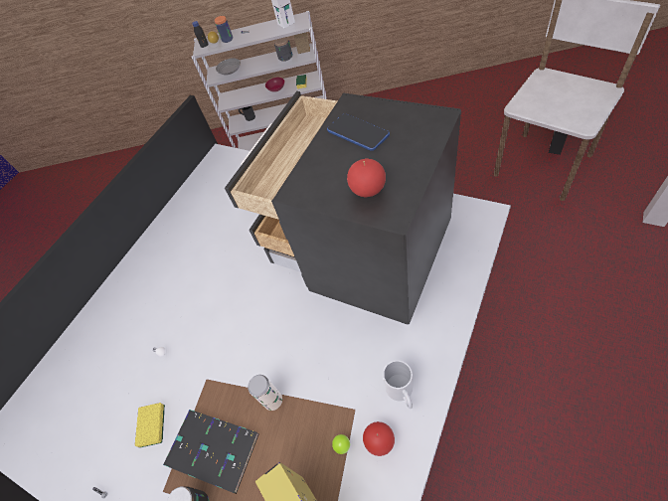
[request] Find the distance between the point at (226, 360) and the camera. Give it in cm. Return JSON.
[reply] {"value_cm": 122.4}
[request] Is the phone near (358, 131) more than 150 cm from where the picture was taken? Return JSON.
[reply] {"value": false}
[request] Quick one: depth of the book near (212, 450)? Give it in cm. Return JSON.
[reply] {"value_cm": 107.0}
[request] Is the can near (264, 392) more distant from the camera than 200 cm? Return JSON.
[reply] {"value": false}
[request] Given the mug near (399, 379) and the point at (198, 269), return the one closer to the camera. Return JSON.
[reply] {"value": "mug near (399, 379)"}
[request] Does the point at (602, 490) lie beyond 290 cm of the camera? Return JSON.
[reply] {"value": false}
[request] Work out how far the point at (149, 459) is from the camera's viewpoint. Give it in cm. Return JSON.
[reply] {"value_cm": 109.9}
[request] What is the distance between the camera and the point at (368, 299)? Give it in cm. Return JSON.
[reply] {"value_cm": 117.7}
